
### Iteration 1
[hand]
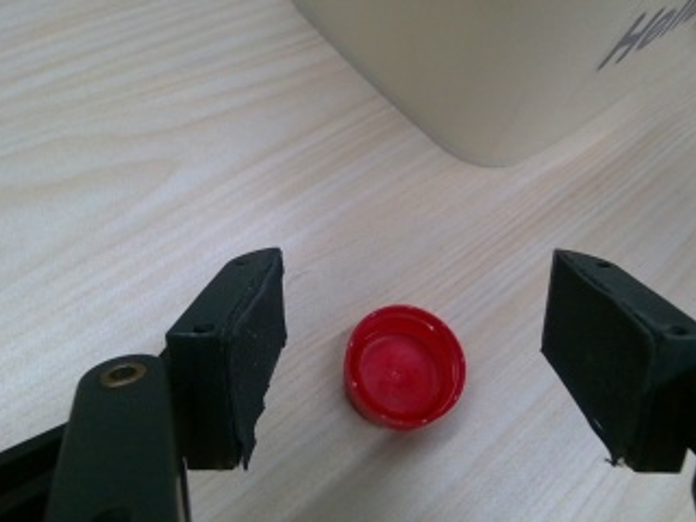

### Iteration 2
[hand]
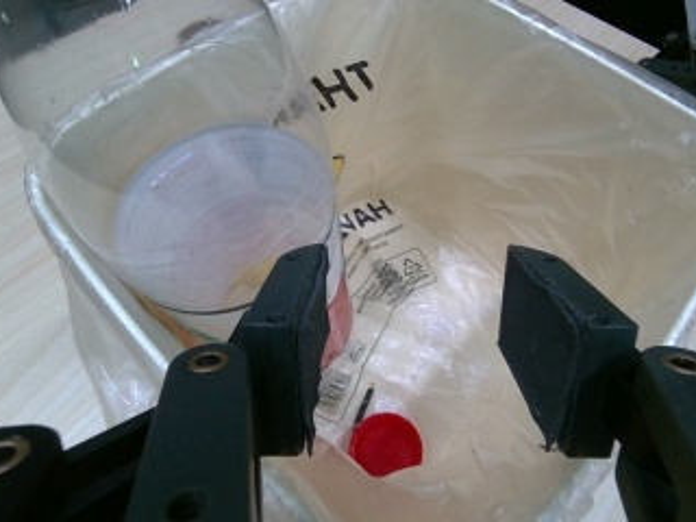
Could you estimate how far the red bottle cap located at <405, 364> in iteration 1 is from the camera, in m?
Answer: 0.133
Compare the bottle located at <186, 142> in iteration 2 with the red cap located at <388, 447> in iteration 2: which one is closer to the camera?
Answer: bottle
